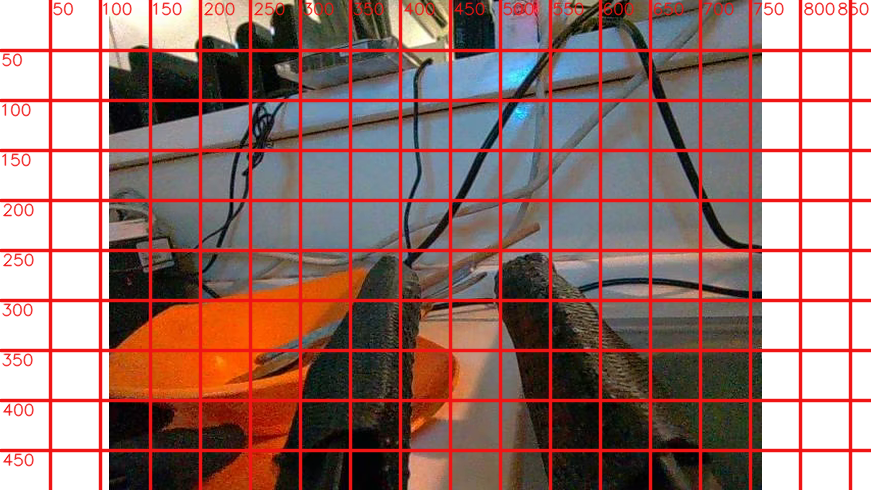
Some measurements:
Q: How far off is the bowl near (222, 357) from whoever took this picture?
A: 29.3 centimeters.
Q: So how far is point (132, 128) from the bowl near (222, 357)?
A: 43.8 centimeters.
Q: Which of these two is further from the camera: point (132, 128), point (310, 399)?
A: Point (132, 128).
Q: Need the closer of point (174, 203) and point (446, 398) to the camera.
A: Point (446, 398).
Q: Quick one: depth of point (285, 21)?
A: 45.5 centimeters.
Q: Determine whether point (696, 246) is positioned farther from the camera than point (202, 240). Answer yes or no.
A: No.
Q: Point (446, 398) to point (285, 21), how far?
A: 44.0 centimeters.
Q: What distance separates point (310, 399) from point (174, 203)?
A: 53.0 centimeters.
